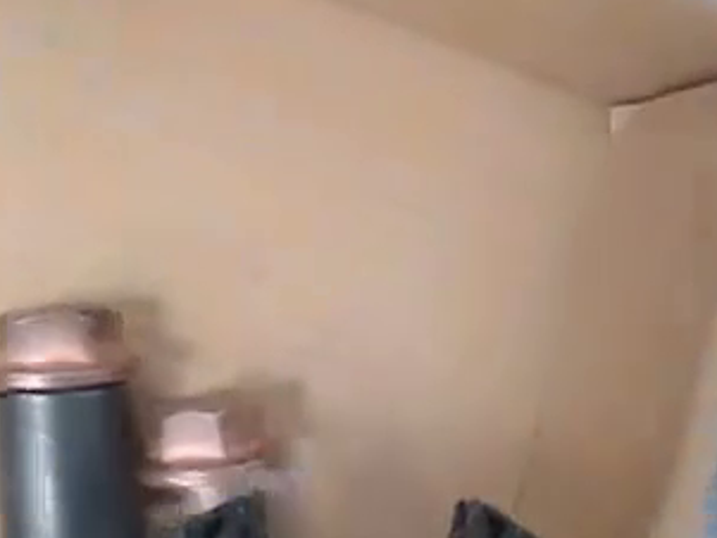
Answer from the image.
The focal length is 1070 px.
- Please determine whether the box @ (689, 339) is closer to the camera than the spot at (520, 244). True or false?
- True
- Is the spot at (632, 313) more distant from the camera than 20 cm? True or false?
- False
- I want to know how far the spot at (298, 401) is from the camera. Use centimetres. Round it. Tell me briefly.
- From where the picture was taken, the spot at (298, 401) is about 16 cm away.
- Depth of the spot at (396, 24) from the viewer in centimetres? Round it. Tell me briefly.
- In camera coordinates, the spot at (396, 24) has a depth of 17 cm.
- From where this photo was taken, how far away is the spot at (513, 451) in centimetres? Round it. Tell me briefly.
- The camera sees the spot at (513, 451) at a depth of 17 cm.
